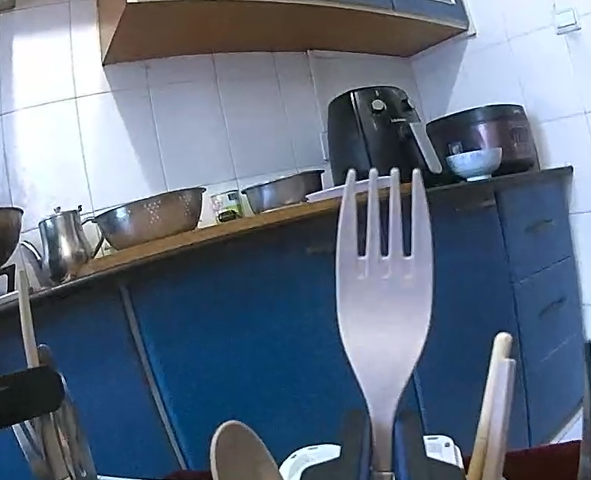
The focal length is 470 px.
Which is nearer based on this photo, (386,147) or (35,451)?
(35,451)

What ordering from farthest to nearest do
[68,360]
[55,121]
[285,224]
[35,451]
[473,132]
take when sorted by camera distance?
1. [473,132]
2. [55,121]
3. [285,224]
4. [68,360]
5. [35,451]

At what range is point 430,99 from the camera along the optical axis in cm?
166.3

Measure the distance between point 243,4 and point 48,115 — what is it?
1.766ft

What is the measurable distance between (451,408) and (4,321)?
2.833ft

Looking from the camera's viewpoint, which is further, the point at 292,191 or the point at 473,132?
the point at 473,132

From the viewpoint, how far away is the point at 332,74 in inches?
58.86

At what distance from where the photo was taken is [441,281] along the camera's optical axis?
0.94 m

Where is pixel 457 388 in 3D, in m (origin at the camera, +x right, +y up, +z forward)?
(0.347, -0.320, 0.938)

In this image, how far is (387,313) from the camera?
5.58 inches

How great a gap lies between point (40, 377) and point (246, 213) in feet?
3.46

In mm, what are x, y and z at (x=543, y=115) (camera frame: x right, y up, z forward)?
(757, 416, 1298)

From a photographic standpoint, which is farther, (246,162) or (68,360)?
(246,162)

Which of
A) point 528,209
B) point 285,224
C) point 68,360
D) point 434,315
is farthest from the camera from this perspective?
point 528,209

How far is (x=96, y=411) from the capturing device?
1.867ft

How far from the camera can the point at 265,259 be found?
0.73 m

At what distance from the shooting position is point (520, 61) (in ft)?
4.33

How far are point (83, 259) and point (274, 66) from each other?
0.81m

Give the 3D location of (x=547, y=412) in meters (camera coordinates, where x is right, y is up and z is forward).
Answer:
(0.716, -0.486, 1.139)

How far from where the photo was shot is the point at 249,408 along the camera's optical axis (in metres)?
0.69

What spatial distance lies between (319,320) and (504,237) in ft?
1.89

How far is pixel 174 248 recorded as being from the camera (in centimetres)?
63.5

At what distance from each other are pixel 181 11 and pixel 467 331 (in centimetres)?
97.4
